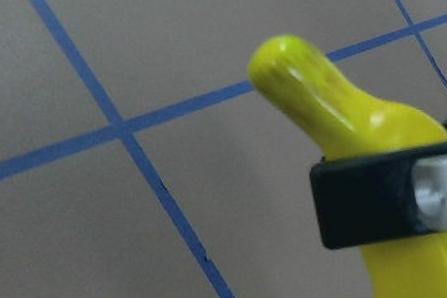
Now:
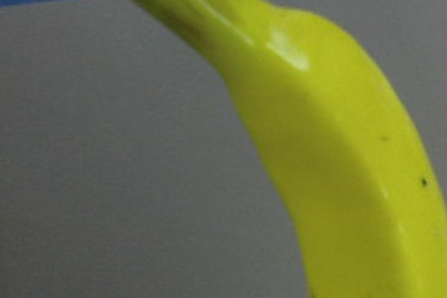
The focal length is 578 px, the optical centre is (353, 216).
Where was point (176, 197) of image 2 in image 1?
out of view
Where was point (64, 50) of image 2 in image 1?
out of view
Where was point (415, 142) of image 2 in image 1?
moved
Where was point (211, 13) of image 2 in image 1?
moved
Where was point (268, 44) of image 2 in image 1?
moved
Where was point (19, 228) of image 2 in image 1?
out of view
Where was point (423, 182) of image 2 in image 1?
moved
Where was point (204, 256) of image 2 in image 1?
out of view
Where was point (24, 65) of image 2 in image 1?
out of view
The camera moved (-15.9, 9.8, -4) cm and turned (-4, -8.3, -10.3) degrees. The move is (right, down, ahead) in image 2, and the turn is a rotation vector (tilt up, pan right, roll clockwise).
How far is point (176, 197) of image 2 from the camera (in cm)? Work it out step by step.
Same point in image 1: out of view, so can't triangulate
Depth by eye ≈ 28.6 cm
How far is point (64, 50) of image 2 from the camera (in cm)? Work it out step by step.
Same point in image 1: out of view, so can't triangulate
Depth by eye ≈ 26.7 cm
